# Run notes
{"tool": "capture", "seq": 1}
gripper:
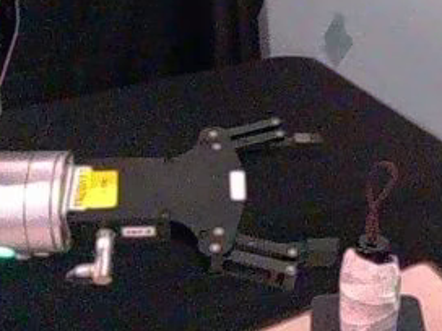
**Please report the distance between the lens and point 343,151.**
659 millimeters

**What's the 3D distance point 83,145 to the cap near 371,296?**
609 millimeters

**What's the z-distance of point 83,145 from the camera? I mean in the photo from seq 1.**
717 millimeters

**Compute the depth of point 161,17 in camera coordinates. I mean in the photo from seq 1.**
973 millimeters

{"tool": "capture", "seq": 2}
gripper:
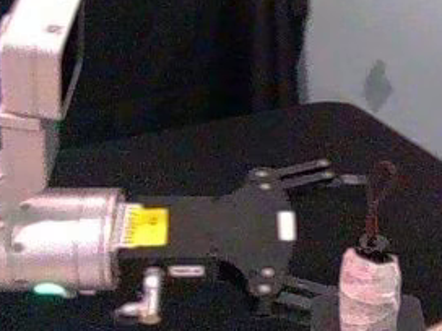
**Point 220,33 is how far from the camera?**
973 millimeters

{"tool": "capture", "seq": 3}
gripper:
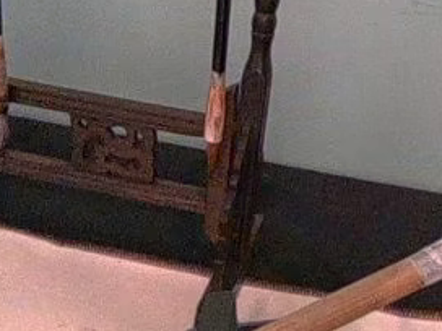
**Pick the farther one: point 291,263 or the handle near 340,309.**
Point 291,263

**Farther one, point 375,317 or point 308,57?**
Point 308,57

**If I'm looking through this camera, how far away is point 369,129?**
495 millimeters

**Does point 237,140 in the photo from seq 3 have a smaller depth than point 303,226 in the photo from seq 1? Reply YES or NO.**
YES

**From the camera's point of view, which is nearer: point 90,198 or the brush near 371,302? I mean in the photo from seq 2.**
The brush near 371,302

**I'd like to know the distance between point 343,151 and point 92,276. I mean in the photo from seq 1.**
362 millimeters

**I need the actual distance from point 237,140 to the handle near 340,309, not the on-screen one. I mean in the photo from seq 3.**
123 millimeters

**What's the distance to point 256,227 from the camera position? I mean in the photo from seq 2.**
368 millimeters

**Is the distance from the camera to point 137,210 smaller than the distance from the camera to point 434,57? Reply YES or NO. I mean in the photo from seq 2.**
YES

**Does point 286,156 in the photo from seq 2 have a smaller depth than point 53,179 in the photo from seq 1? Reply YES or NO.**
NO

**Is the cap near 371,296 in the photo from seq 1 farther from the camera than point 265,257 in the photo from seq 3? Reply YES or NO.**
NO

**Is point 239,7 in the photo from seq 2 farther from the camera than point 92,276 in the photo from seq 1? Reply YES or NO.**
YES

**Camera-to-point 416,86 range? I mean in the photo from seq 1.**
686 millimeters

